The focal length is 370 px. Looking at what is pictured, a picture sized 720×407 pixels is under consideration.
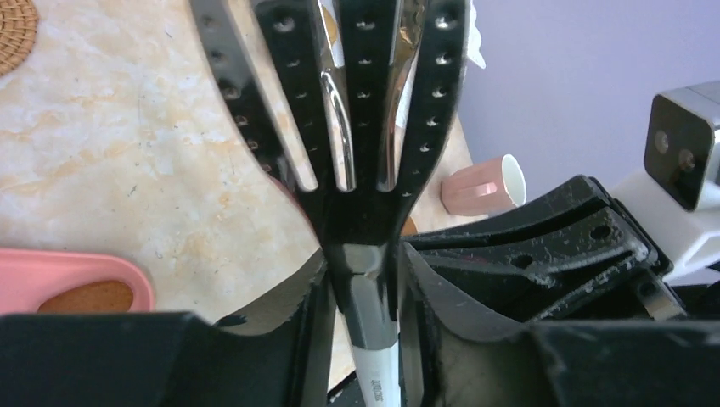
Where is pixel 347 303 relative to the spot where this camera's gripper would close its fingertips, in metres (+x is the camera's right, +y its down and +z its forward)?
(-0.006, 0.014, -0.028)

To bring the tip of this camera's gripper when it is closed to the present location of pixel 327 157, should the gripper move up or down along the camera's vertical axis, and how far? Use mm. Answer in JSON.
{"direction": "up", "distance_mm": 31}

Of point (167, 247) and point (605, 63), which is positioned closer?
point (167, 247)

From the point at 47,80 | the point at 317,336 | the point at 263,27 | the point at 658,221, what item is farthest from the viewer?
the point at 47,80

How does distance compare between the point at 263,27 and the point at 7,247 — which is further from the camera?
the point at 7,247

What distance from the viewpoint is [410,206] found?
0.099 metres

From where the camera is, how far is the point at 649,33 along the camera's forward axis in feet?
1.820

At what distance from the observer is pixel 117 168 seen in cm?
26.7

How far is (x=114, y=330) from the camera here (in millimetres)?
33

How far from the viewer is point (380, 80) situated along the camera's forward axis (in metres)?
0.078

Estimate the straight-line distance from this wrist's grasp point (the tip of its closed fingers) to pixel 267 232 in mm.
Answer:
221

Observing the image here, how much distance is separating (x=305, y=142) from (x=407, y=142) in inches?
0.96

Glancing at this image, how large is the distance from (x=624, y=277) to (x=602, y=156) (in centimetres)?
57.8

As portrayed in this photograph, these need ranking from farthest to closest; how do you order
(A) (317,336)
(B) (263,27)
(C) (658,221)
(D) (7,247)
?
1. (D) (7,247)
2. (C) (658,221)
3. (A) (317,336)
4. (B) (263,27)

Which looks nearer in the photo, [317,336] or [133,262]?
[317,336]

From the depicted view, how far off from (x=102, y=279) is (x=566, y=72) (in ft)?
2.336

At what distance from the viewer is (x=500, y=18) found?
68.1 centimetres

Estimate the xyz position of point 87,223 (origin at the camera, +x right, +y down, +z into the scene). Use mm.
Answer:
(-190, 14, 247)

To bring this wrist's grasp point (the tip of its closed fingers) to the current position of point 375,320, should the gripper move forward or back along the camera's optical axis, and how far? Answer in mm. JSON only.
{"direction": "back", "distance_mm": 23}

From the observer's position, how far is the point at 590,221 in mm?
155

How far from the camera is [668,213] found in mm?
154

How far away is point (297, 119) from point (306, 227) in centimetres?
30.8

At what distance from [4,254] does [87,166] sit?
0.239 feet

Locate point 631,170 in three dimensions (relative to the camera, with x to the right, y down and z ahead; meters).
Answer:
(0.442, -0.055, 0.605)

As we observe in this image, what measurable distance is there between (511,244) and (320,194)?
0.353ft

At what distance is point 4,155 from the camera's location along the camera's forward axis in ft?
0.735

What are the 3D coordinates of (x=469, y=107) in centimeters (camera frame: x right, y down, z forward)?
(21.3, -19.8, 75.2)
